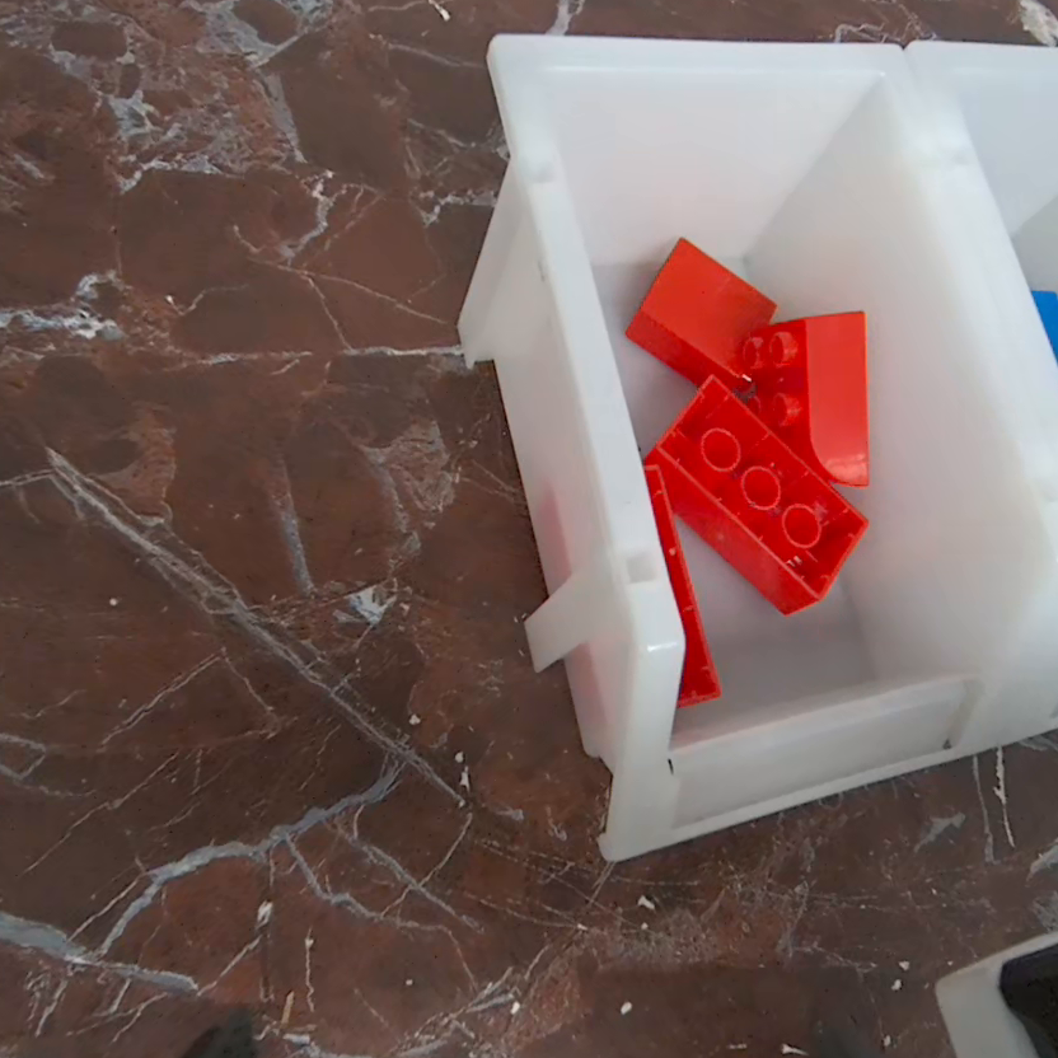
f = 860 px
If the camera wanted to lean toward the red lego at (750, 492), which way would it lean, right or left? Right
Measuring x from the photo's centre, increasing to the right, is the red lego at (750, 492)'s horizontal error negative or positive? Positive
